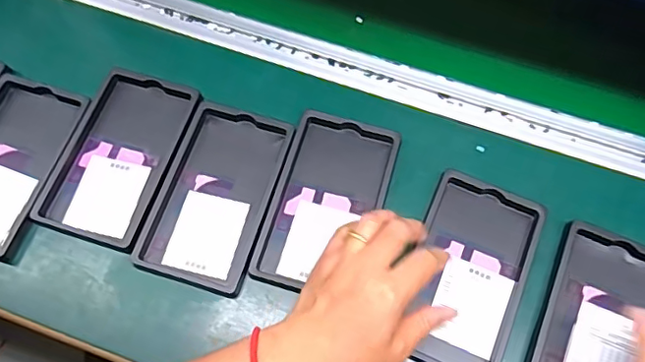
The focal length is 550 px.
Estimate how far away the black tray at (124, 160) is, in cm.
49.2
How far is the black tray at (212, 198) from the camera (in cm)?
47.7
